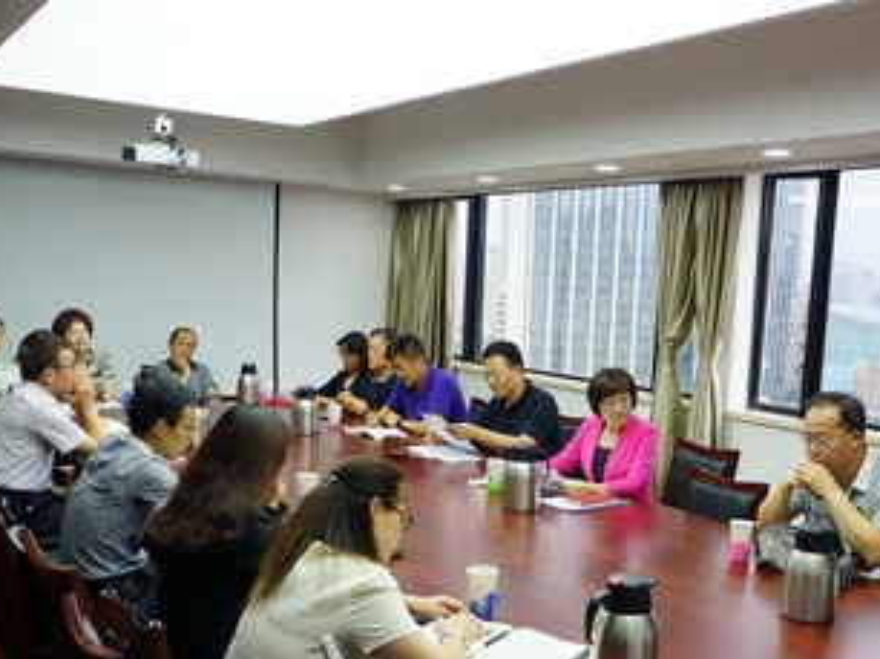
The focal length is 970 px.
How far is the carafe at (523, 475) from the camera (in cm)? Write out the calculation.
Opposite edges: (526, 446), (519, 513)
True size ≈ 25.4 cm
Size in the image = √((526 - 519)² + (513 - 446)²) = 67 px
Distance = focal length · true size / size in the image = 970 · 25.4 / 67 = 367.7 cm
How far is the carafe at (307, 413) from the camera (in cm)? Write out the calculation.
Opposite edges: (305, 385), (305, 435)
True size ≈ 26.3 cm
Size in the image = 435 - 385 = 50 px
Distance = focal length · true size / size in the image = 970 · 26.3 / 50 = 510.2 cm
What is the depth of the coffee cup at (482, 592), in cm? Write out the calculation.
Opposite edges: (482, 564), (484, 621)
True size ≈ 14.6 cm
Size in the image = √((484 - 482)² + (621 - 564)²) = 57 px
Distance = focal length · true size / size in the image = 970 · 14.6 / 57 = 248.5 cm
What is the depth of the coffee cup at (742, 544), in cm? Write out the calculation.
Opposite edges: (741, 519), (741, 564)
True size ≈ 14.1 cm
Size in the image = 564 - 519 = 45 px
Distance = focal length · true size / size in the image = 970 · 14.1 / 45 = 303.9 cm
